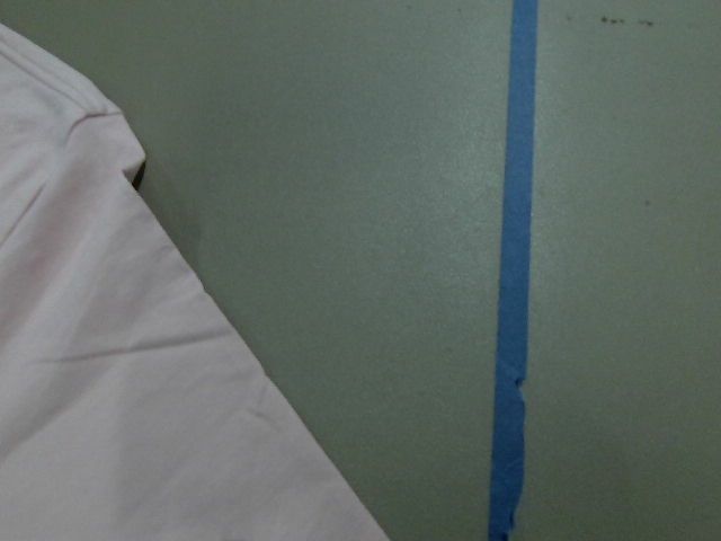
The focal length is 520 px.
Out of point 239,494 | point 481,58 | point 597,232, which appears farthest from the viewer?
point 481,58

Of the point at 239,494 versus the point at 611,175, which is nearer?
the point at 239,494

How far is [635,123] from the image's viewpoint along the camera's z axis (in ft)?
0.648

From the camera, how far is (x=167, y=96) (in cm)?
20.8

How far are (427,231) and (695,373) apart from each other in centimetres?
9.9

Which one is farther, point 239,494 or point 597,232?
point 597,232

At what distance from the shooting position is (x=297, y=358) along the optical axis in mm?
174

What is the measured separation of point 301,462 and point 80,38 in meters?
0.194

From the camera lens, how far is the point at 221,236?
0.619 ft

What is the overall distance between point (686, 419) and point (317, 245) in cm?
13.3

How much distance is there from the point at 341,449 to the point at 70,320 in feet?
0.339

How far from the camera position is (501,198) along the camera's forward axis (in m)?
0.190

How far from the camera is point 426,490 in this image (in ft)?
0.527

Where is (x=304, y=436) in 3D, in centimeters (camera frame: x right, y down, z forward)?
(-1.8, 5.4, 16.6)

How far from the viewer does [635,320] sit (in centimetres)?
17.4

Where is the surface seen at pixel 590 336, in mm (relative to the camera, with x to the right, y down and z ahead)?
(76, 22, 173)

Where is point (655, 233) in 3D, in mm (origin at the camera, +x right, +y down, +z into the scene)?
(103, -12, 184)

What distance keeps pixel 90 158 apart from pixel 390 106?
0.116 metres

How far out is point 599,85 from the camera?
203 mm

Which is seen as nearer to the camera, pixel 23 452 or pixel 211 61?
pixel 23 452

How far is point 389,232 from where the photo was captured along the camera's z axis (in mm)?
187

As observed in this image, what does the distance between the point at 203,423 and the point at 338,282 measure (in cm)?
6.4

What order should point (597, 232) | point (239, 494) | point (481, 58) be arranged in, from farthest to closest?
point (481, 58) → point (597, 232) → point (239, 494)
